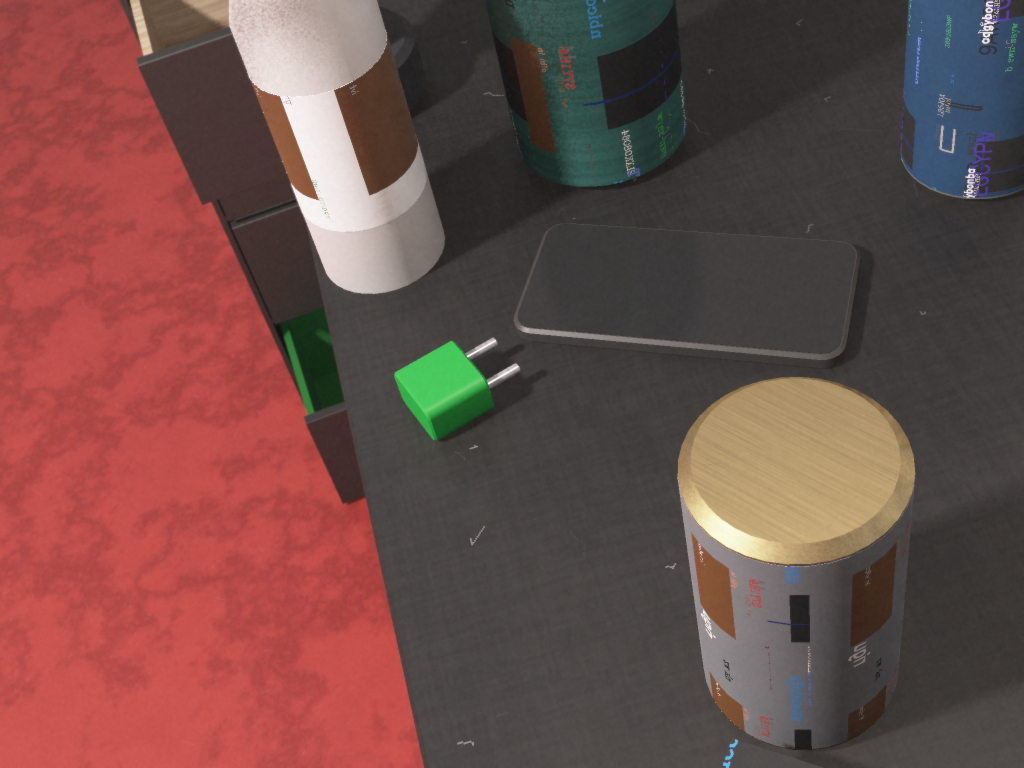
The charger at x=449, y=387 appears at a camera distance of 55.8 centimeters.
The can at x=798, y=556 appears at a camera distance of 36.4 centimeters.
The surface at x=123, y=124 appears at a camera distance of 214.6 centimeters.
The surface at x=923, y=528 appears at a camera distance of 50.0 centimeters.
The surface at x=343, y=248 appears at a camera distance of 61.2 centimeters.
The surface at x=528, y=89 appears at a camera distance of 61.4 centimeters.
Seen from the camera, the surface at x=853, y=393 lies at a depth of 39.3 centimeters.
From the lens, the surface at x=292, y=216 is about 144.9 centimeters away.
